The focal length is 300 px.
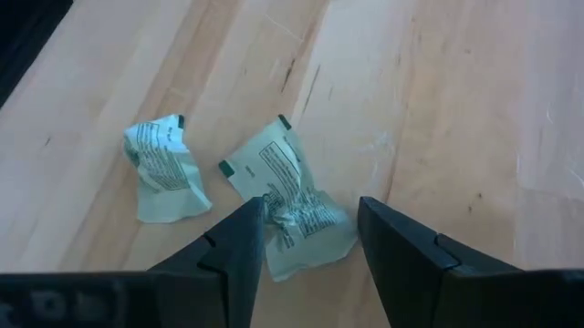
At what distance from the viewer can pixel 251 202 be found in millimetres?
99

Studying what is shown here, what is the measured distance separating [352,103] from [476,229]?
6.6 centimetres

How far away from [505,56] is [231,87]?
0.396 feet

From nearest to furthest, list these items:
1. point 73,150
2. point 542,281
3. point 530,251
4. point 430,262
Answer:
point 542,281 → point 430,262 → point 530,251 → point 73,150

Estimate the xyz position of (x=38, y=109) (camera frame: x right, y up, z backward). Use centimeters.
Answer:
(-12.2, 2.6, -14.3)

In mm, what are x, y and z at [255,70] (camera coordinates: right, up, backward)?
(-16, 42, -137)

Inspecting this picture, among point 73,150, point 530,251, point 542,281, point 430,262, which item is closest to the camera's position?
point 542,281

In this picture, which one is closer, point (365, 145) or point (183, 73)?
point (365, 145)

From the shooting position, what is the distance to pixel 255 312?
0.339 ft

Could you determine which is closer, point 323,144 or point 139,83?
point 323,144

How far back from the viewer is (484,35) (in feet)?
0.432

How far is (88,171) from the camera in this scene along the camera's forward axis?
128mm

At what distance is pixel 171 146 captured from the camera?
0.368ft

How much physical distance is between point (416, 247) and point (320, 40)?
0.105m

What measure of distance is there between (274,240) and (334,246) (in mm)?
22

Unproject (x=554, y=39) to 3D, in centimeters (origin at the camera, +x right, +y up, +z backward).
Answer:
(11.4, 5.3, -12.7)

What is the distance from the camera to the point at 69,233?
119 millimetres

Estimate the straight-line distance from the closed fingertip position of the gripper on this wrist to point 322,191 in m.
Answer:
0.009

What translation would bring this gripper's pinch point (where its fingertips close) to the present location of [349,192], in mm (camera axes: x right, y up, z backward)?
(12, 7, -4)

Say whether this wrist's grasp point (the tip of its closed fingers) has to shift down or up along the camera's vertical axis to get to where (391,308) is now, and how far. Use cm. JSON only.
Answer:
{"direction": "down", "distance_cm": 2.3}

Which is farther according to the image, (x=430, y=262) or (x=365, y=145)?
(x=365, y=145)

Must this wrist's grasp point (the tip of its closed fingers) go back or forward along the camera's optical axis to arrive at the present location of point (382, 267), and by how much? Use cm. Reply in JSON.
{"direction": "back", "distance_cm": 2.1}

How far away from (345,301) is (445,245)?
1.77 inches

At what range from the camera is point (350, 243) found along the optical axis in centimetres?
10.7

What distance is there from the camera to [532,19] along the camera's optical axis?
0.433ft

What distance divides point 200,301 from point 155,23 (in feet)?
0.510

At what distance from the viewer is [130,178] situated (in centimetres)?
12.5
